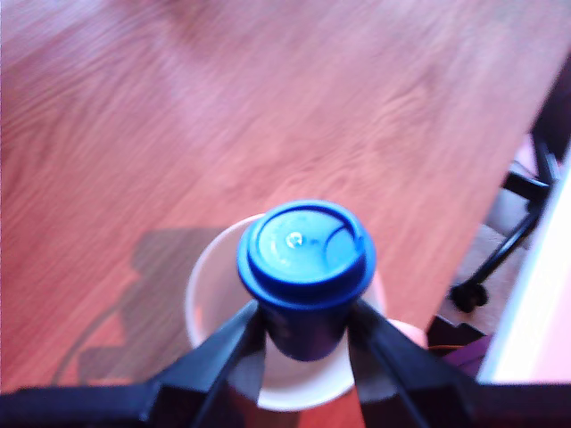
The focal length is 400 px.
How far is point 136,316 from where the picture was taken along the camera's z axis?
0.230 metres

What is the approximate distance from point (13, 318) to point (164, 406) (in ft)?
0.692

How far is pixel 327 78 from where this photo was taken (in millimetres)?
315

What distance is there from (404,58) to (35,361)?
328mm

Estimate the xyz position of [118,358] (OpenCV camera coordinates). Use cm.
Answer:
(-9.0, 7.8, 22.0)

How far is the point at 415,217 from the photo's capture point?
0.272 m

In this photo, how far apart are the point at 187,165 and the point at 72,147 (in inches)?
2.99

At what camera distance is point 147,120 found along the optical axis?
0.284 metres

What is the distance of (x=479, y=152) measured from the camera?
0.978ft

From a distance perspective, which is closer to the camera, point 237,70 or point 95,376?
point 95,376

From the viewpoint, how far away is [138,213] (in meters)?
0.255

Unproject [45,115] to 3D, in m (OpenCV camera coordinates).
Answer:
(-0.162, -0.067, 0.278)

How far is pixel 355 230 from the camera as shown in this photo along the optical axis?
0.297 ft

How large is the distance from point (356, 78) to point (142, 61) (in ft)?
0.535

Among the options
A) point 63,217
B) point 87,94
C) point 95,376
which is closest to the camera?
point 95,376

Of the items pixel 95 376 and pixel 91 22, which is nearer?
pixel 95 376

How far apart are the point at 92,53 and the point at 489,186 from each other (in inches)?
11.99

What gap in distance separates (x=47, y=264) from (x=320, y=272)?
21.0 cm

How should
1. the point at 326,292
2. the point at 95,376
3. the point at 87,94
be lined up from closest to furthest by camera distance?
the point at 326,292, the point at 95,376, the point at 87,94

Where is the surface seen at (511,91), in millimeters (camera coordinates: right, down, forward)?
(182, -98, 326)

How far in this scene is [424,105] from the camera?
312 mm

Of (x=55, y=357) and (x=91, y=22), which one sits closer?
(x=55, y=357)

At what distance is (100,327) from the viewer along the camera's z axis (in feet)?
0.740
